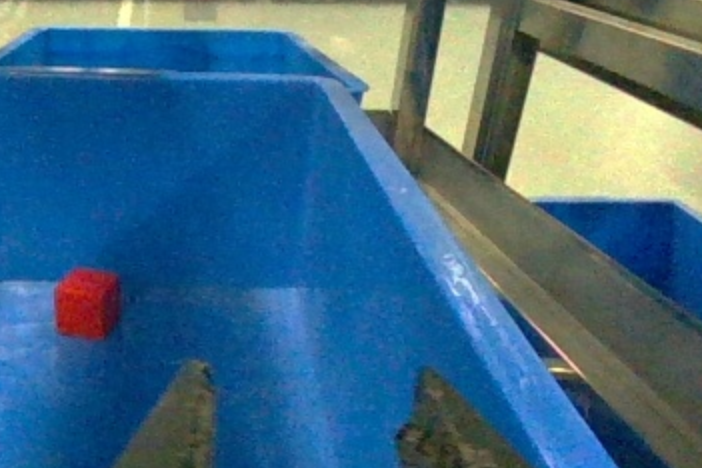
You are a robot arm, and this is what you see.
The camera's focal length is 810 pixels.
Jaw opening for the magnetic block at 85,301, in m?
0.045 m

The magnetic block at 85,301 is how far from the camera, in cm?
54.5 cm

